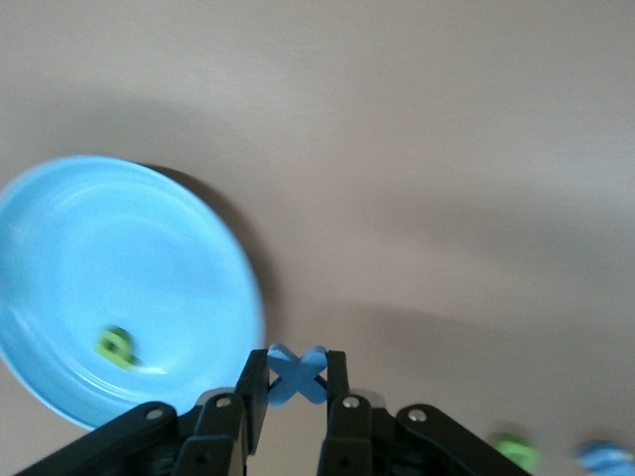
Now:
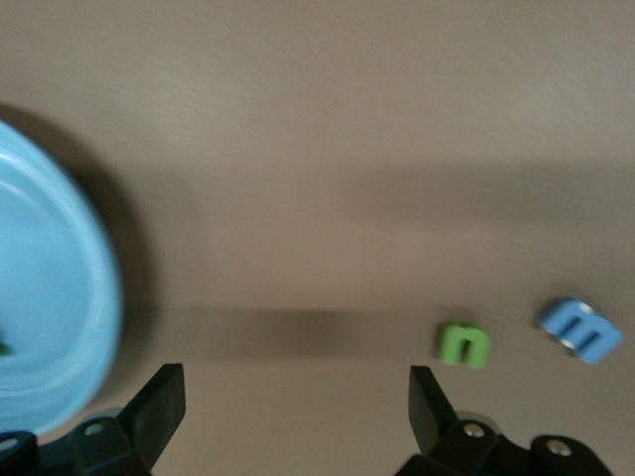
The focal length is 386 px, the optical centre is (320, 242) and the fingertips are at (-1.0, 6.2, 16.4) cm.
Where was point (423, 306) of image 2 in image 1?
[482, 417]
